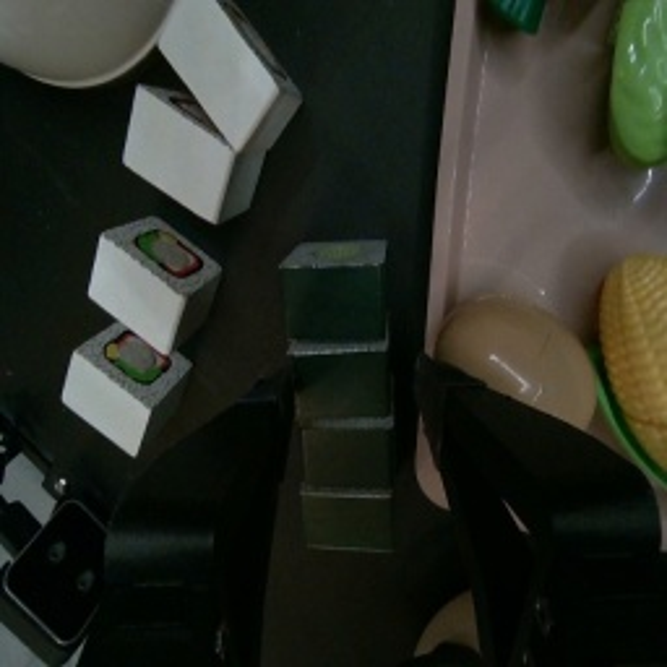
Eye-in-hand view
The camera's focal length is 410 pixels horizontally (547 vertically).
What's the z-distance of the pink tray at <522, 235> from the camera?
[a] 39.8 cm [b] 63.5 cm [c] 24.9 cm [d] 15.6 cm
[d]
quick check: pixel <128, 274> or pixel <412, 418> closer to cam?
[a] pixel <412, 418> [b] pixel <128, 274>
[b]
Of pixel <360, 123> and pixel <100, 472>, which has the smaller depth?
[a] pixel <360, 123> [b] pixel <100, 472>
[a]
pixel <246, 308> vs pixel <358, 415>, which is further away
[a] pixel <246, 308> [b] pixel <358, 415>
[a]
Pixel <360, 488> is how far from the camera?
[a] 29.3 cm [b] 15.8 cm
[b]
